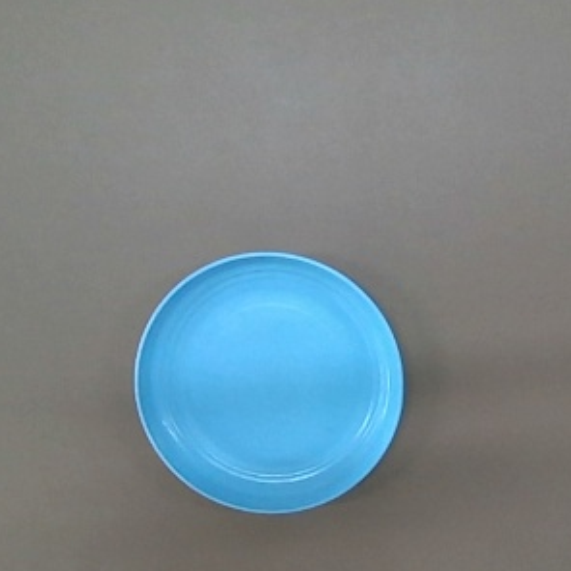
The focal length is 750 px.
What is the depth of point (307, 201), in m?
0.55
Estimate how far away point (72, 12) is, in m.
0.52
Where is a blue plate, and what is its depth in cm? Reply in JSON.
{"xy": [267, 380], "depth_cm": 57.1}
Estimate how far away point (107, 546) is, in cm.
59.9
